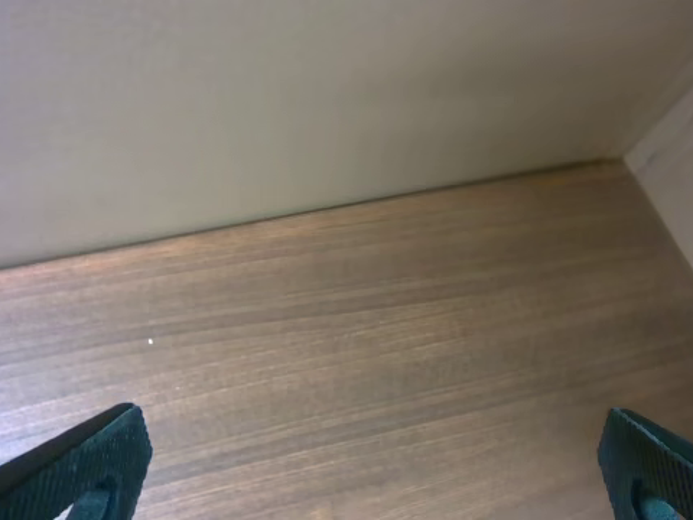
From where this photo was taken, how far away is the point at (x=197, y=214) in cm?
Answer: 48.3 cm
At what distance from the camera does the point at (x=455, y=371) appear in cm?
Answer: 46.4 cm
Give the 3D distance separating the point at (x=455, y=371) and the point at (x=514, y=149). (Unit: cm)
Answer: 26.4 cm
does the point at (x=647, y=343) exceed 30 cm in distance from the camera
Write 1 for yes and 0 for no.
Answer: 1
